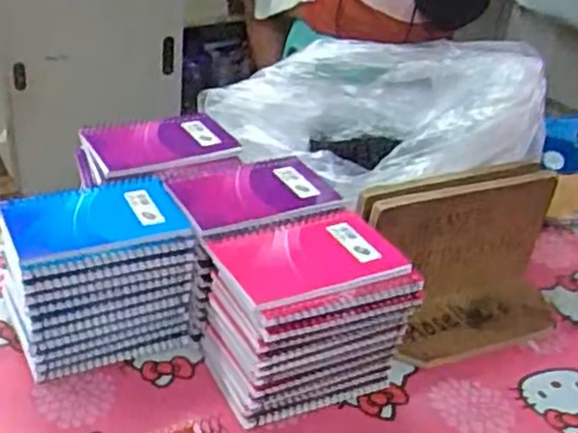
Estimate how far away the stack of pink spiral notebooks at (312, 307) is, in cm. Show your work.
Edges: (207, 305), (419, 305)
Physical size ≈ 16.8 cm
Apparent size = 419 - 207 = 212 px
Focal length ≈ 750 px
Distance from the camera = focal length × physical size / apparent size = 750 × 16.8 / 212 = 59.4 cm
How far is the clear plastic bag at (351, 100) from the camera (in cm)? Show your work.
Edges: (197, 109), (544, 117)
Physical size ≈ 31.5 cm
Apparent size = √((544 - 197)² + (117 - 109)²) = 347 px
Distance from the camera = focal length × physical size / apparent size = 750 × 31.5 / 347 = 68.1 cm
